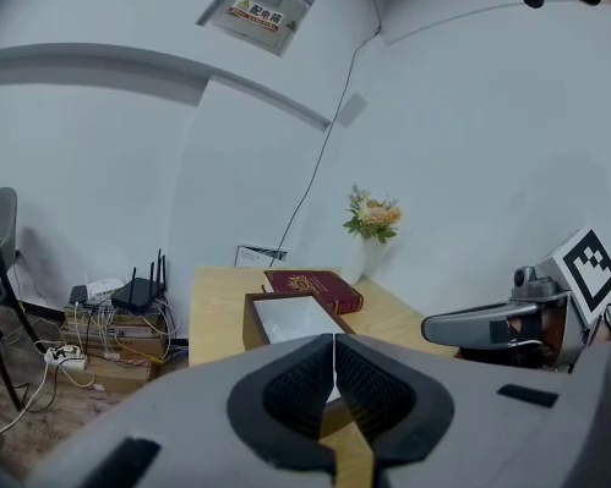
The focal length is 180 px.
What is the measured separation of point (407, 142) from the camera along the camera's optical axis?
0.630 m

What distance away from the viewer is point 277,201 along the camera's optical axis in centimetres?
100.7

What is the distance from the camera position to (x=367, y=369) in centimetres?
7.0

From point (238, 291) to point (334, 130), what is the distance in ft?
3.297

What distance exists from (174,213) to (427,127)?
3.800 ft

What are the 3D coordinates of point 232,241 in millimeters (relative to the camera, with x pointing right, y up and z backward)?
(-393, 13, -973)

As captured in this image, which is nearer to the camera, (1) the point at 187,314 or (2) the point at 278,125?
(2) the point at 278,125

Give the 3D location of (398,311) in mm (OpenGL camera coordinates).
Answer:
(281, -209, -501)

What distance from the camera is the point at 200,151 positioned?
767 millimetres

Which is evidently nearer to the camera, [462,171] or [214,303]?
[214,303]

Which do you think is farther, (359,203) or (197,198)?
(197,198)

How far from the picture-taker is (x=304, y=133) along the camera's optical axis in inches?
37.32

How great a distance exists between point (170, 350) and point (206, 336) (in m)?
0.888

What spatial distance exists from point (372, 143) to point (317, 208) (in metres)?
0.479

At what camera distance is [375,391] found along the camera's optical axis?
0.210 ft

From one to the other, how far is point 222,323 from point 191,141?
2.700 ft

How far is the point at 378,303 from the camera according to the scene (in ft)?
1.727

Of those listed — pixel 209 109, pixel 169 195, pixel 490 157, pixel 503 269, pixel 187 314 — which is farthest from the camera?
pixel 187 314

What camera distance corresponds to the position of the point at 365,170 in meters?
0.813

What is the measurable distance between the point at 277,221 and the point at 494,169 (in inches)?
38.97

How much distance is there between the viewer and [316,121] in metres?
0.953

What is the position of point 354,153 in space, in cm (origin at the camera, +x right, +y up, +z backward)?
(24.8, 48.2, -89.4)

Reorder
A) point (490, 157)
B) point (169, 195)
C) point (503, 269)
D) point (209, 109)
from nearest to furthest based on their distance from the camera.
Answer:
point (503, 269) → point (490, 157) → point (209, 109) → point (169, 195)
